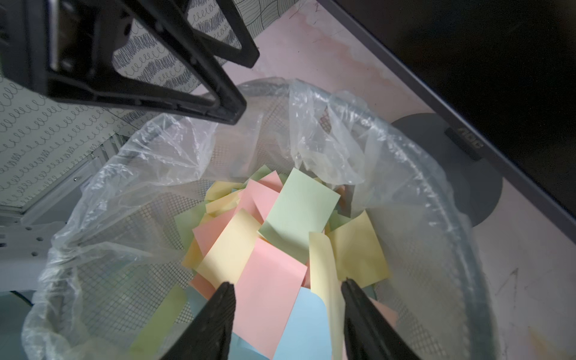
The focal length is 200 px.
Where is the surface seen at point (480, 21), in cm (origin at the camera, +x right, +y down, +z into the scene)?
(14.5, -10.7, 14.9)

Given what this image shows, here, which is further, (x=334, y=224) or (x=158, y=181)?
(x=334, y=224)

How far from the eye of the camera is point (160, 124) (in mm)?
143

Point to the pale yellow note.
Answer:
(324,273)

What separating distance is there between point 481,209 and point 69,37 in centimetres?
47.1

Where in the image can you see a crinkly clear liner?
[327,137]

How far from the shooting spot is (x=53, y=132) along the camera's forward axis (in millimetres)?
433

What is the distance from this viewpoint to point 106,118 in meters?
0.478

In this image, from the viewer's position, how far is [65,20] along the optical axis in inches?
2.81

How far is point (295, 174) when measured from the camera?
0.198m

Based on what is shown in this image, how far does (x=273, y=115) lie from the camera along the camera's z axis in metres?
0.146

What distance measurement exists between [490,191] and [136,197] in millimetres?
473

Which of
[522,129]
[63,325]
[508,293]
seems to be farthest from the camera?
[508,293]

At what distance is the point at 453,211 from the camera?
94 millimetres

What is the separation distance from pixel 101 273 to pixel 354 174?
18.7cm

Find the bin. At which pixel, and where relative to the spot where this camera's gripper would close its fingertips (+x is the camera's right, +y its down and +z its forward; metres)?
[149, 218], offset (-0.112, -0.019, 0.070)

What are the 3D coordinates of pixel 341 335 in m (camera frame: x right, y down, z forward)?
(0.040, 0.105, 0.143)

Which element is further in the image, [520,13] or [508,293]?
[508,293]

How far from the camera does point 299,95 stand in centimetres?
12.6

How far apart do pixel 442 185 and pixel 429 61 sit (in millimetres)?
147
